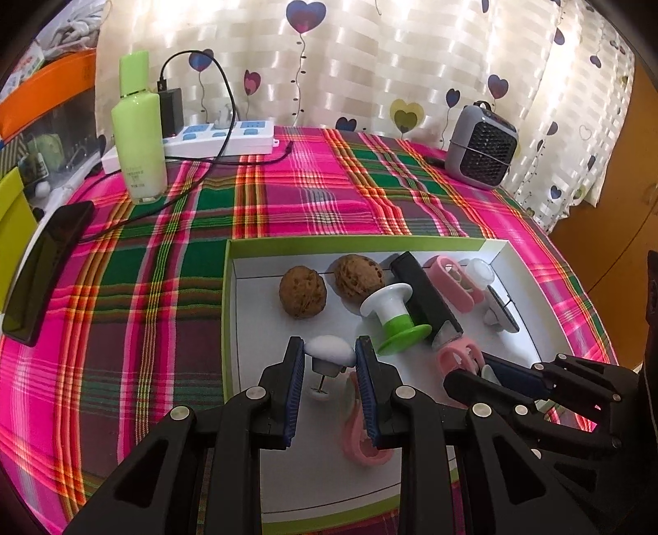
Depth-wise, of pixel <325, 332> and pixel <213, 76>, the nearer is pixel <325, 332>.
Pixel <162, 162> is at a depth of 19 cm.
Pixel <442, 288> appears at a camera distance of 18 cm.
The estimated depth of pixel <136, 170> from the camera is 17 cm.
